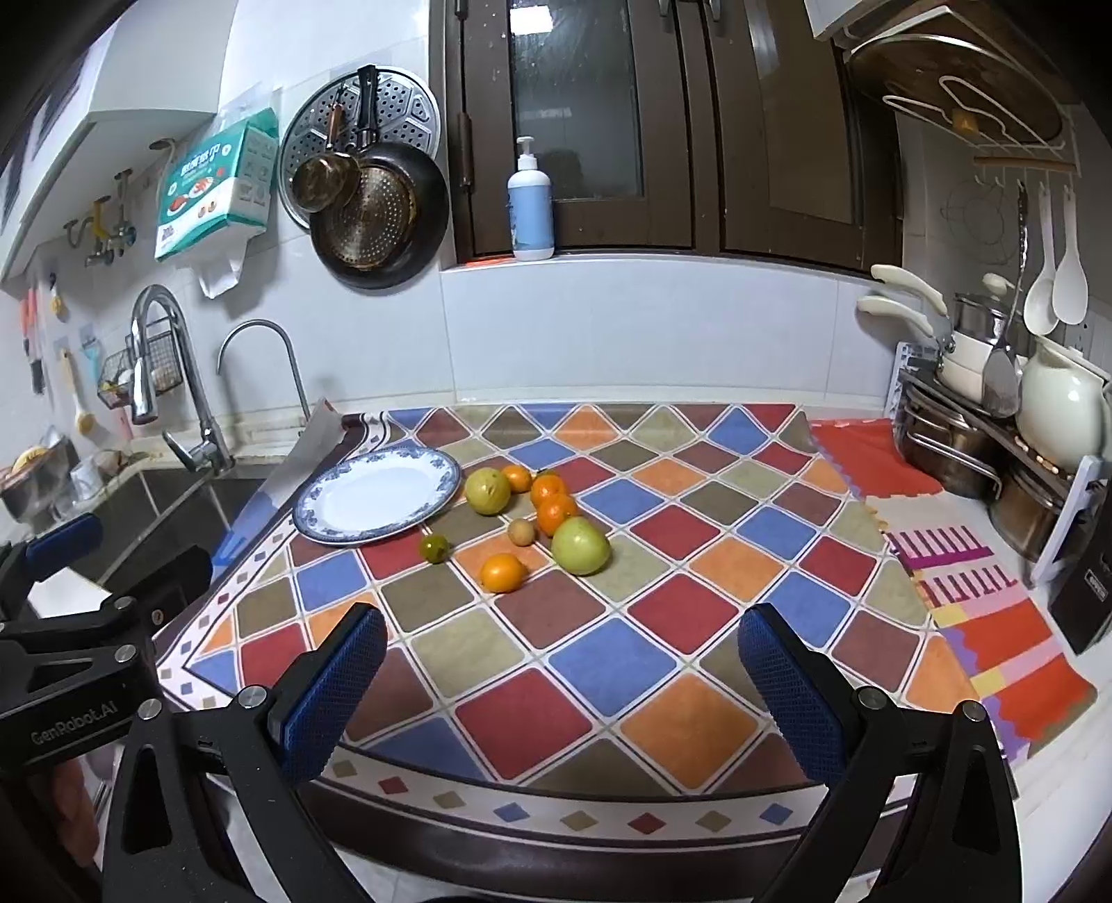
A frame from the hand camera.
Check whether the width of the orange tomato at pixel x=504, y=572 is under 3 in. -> Yep.
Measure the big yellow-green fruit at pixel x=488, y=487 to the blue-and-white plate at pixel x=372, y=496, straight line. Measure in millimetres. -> Approx. 172 mm.
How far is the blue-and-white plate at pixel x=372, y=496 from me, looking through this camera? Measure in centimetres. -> Approx. 49.8 cm.
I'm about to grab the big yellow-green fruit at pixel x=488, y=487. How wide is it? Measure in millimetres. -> Approx. 48 mm.
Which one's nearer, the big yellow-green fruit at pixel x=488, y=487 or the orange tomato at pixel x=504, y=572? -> The orange tomato.
